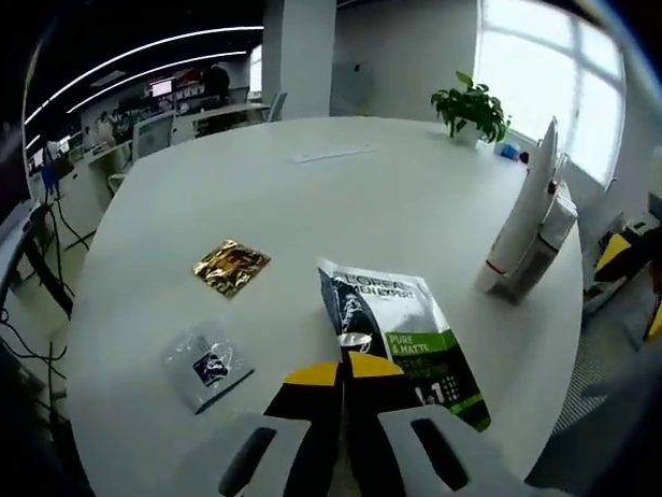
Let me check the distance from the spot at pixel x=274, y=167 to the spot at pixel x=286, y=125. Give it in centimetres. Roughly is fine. Just about 53 cm.
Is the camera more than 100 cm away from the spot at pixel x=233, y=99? Yes
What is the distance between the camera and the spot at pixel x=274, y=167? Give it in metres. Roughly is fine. Roughly 0.43 m.
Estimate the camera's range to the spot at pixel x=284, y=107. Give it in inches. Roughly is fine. About 97 in from the camera.
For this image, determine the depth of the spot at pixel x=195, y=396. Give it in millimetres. It's about 117 mm away.
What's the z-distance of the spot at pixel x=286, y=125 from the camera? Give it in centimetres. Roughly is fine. Depth: 83 cm.
